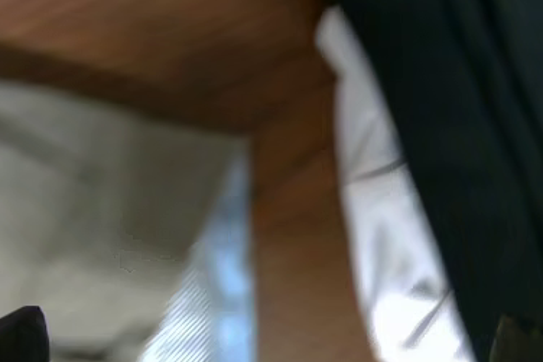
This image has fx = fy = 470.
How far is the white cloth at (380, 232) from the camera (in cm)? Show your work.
Real span ≈ 3.1 cm
Edge pixels: (351, 243), (425, 218)
Span in the image = √((425 − 351)² + (243 − 218)²) = 78 px
Distance = focal length × real span ÷ span in the image = 470 × 3.1 ÷ 78 = 18.7 cm
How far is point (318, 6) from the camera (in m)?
0.21
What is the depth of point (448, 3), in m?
0.19
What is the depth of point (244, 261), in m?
0.19
